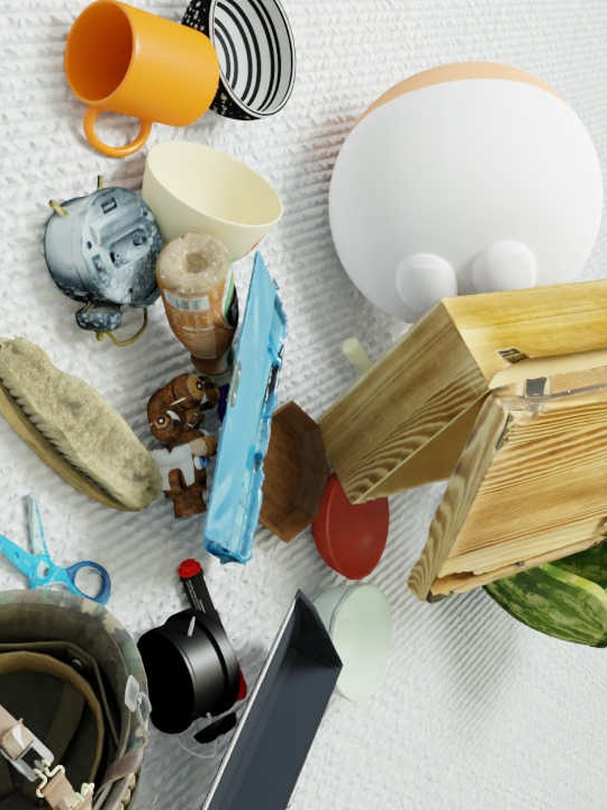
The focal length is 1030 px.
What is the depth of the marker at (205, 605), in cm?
91.4
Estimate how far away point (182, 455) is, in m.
0.820
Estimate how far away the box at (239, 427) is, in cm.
85.0
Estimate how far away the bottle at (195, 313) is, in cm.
84.2
